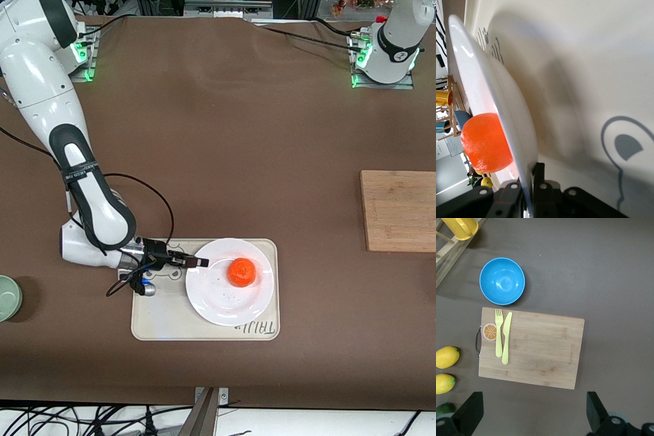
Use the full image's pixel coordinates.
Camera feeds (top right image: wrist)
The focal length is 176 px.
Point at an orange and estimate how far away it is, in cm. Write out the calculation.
Pixel: (485, 143)
Edges: (475, 116), (494, 172)
Span in pixels = sqrt((494 - 475)^2 + (172 - 116)^2) = 59 px
Physical span ≈ 6.6 cm
Depth = focal length * physical span / span in pixels = 176 * 6.6 / 59 = 19.7 cm
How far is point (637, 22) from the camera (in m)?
0.068
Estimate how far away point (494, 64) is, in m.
0.133
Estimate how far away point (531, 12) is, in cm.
12.5
